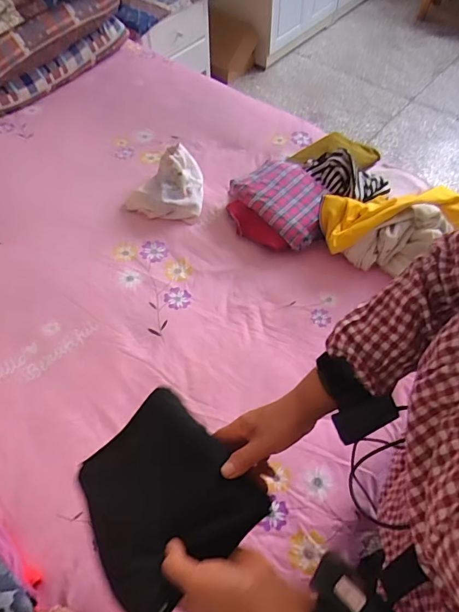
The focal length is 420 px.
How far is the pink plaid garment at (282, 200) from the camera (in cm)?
107.2
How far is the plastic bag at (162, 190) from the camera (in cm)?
111.4
